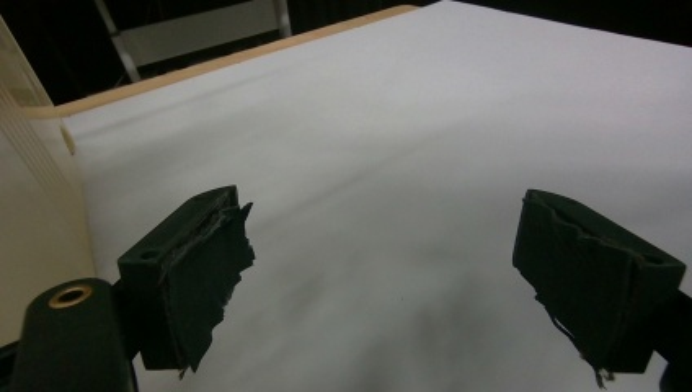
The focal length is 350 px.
Operator: Who's closer to the camera, the spot at pixel (516, 203) or the spot at pixel (44, 249)?
Options: the spot at pixel (44, 249) | the spot at pixel (516, 203)
Robot: the spot at pixel (44, 249)
Operator: What distance is the spot at pixel (524, 294) from the camera at?
Options: 4 cm | 9 cm | 18 cm | 38 cm
Robot: 18 cm
Operator: How far would I have to move to get from the spot at pixel (286, 100) to the spot at pixel (516, 203) in a straight line?
Options: 25 cm | 13 cm | 4 cm | 7 cm
Robot: 25 cm
Operator: Is it the spot at pixel (137, 340) or the spot at pixel (387, 356) that's closer to the camera?
Options: the spot at pixel (387, 356) | the spot at pixel (137, 340)
Robot: the spot at pixel (137, 340)
Operator: Tell me how far into the scene the spot at pixel (545, 373) sits, measured from the camera.
Options: 15 cm | 27 cm | 9 cm | 5 cm
Robot: 15 cm
Operator: For this image, determine the depth of the spot at pixel (286, 100).
Options: 56 cm | 37 cm
Robot: 37 cm
Operator: Any idea how far the spot at pixel (387, 356) is from the spot at pixel (524, 294)?
Options: 24 cm | 14 cm | 42 cm | 8 cm
Robot: 8 cm
